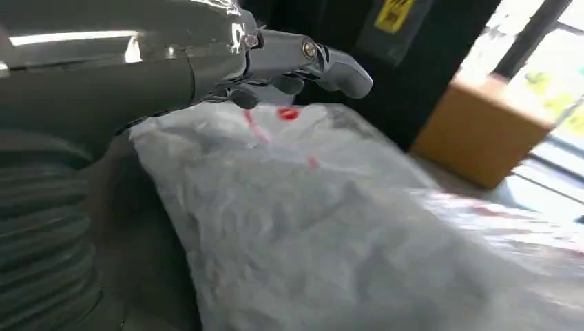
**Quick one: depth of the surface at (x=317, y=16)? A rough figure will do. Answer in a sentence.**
It's 28 cm away.

